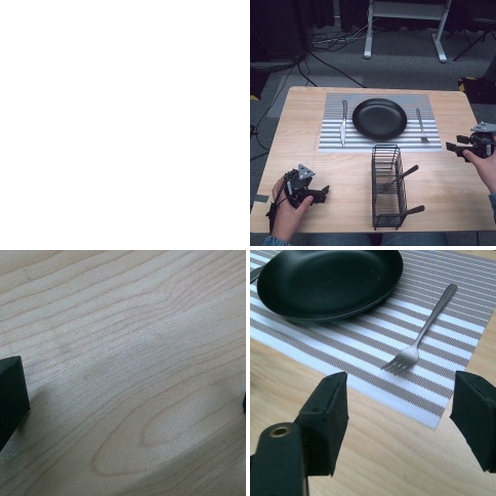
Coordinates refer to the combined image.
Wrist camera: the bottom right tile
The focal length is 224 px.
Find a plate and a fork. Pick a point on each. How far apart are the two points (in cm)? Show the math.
Plate: at (328, 282), depth ~ 33.5 cm
Fork: at (424, 330), depth ~ 27.2 cm
Offset in the image plane ~ 15.8 cm
Depth offset = 33.5 - 27.2 = 6.3 cm
Total distance = sqrt(offset in the image plane**2 + depth offset**2) = sqrt(15.8**2 + 6.3**2) = 17.0 cm
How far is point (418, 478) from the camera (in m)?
0.191
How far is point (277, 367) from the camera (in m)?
0.266
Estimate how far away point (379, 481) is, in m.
0.192
